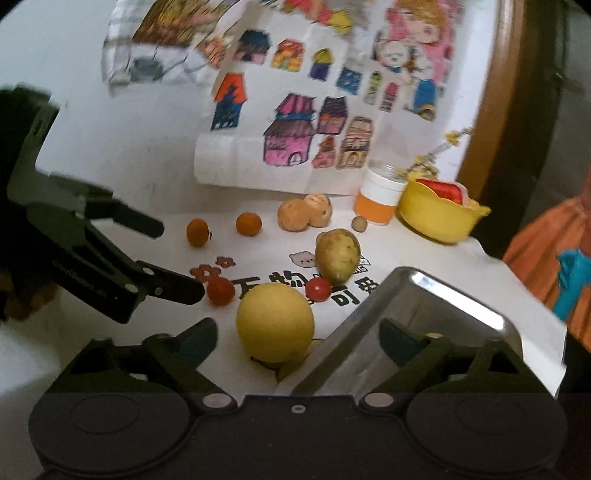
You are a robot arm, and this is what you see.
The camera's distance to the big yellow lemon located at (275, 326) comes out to 6.9 inches.
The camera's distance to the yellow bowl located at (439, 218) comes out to 18.4 inches.
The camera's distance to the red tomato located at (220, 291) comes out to 9.0 inches.
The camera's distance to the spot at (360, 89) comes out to 15.3 inches.
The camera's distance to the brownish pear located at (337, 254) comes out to 11.4 inches.
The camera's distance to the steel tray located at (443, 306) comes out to 12.5 inches.
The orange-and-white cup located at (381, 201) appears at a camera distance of 18.9 inches.
